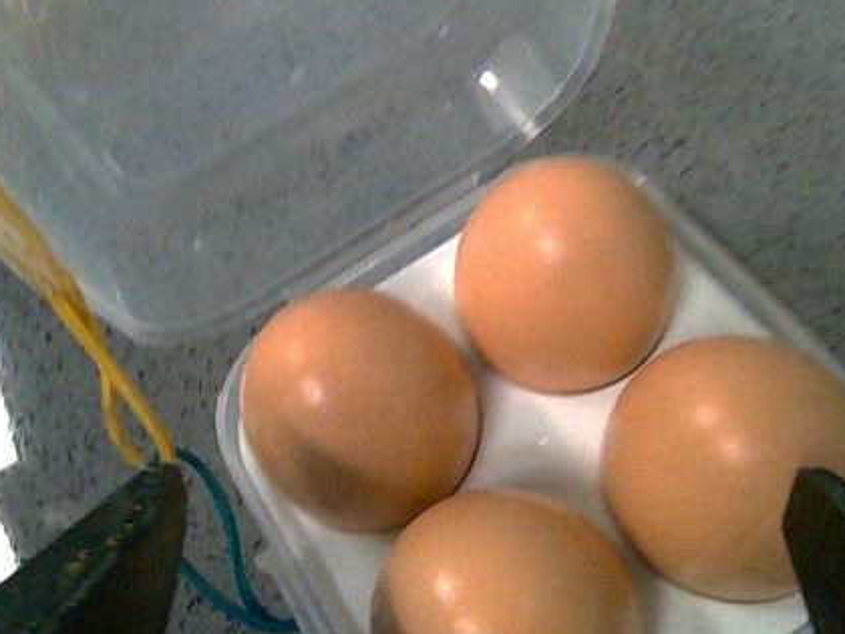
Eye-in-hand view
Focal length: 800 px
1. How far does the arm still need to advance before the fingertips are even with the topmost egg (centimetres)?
4.5 centimetres
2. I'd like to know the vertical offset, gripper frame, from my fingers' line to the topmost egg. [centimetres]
Up: 0.9 centimetres
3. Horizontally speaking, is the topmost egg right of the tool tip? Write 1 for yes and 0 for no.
1
